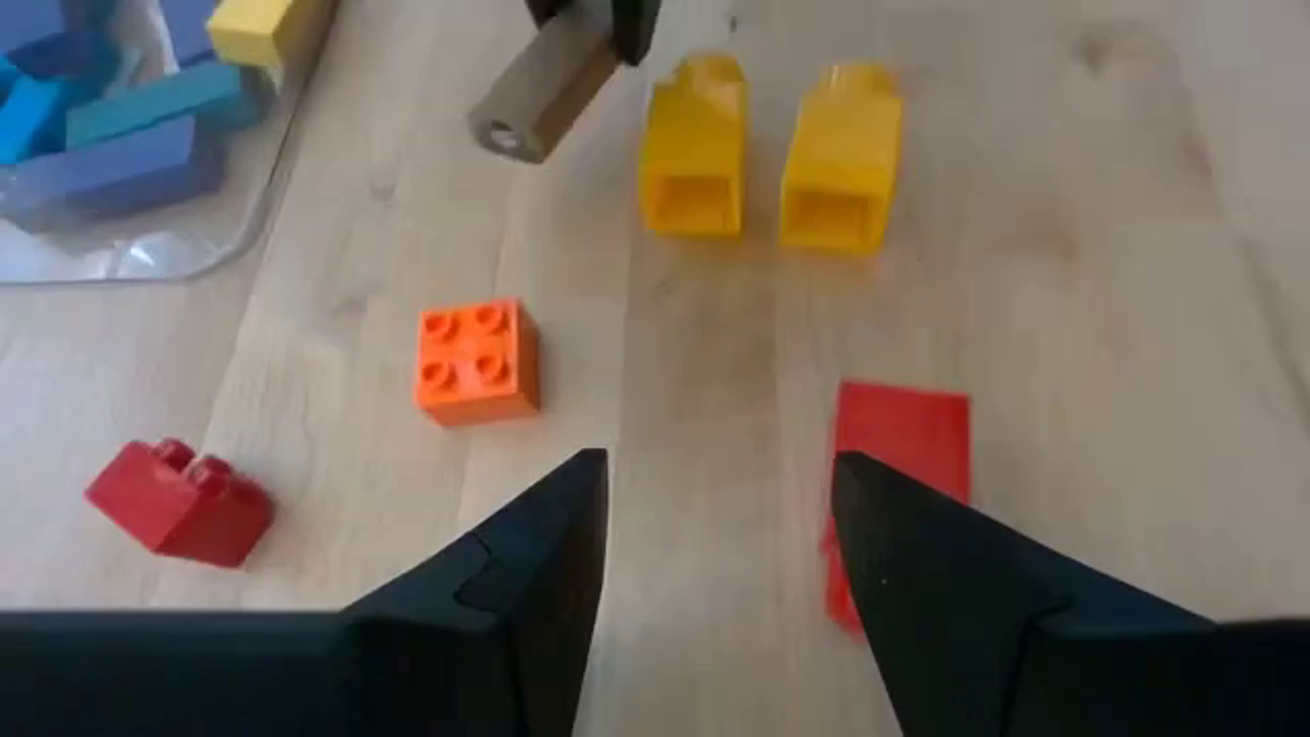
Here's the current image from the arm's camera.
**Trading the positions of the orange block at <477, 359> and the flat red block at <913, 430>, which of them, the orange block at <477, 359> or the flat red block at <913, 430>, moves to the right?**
the orange block

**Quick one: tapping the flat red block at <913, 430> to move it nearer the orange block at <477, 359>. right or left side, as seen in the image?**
right

